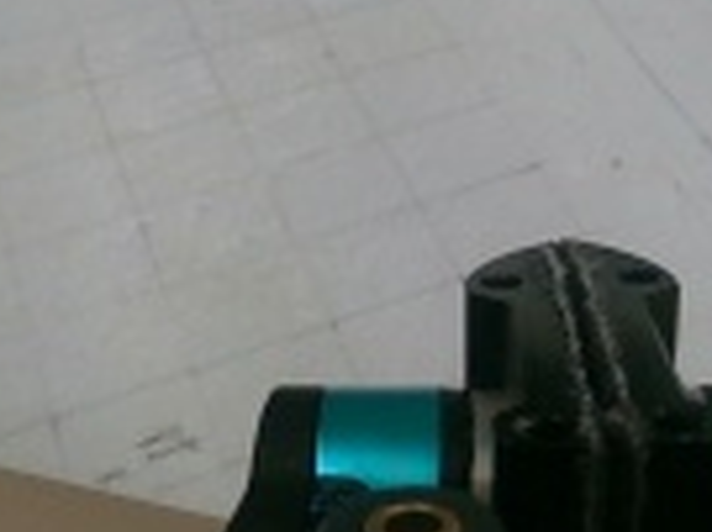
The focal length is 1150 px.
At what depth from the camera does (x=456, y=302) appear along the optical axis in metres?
0.193

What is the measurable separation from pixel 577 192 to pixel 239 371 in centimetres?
7.0

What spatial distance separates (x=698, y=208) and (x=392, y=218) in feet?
0.181

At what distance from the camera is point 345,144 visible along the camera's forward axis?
221mm

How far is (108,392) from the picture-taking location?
187 millimetres

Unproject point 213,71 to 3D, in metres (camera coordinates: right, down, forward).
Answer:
(-0.028, -0.040, 0.238)

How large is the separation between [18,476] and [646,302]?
0.340 feet

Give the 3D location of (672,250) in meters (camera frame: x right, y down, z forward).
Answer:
(0.055, -0.003, 0.197)

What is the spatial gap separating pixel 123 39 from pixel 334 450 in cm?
18.6

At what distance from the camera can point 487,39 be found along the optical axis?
0.239m

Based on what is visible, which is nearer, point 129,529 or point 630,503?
point 630,503

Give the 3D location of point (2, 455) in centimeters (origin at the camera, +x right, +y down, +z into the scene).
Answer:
(-5.4, 2.9, 18.0)

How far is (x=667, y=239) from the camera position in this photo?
0.198m

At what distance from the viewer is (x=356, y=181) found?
0.214 metres

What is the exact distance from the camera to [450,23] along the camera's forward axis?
0.797ft

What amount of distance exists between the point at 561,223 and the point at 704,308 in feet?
0.099

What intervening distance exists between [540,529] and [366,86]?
16.6cm

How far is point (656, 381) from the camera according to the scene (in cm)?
7.6

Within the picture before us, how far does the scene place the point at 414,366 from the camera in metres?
0.185
